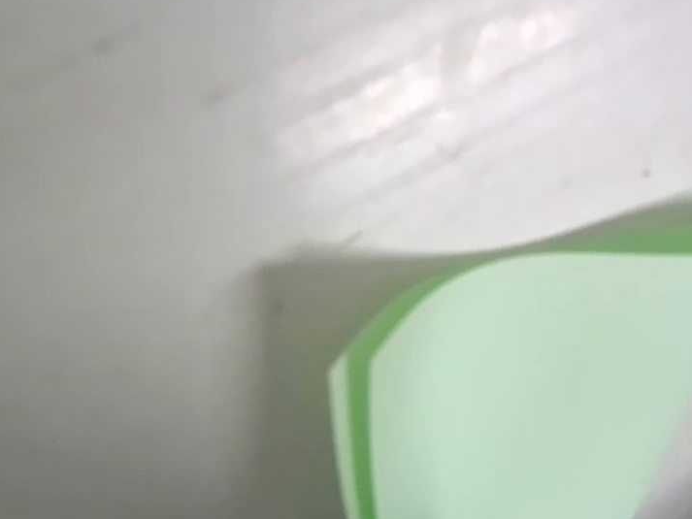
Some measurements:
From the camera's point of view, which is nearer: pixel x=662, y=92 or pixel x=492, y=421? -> It's pixel x=662, y=92.
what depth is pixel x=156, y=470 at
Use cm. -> About 7.0 cm.
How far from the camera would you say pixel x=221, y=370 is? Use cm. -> About 6.4 cm from the camera.
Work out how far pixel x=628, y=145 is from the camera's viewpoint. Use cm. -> Maybe 6.0 cm.
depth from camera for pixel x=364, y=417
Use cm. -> It's about 7.5 cm away.
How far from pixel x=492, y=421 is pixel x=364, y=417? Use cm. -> Estimated: 1.9 cm.
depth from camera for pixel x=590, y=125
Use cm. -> Close to 5.8 cm.
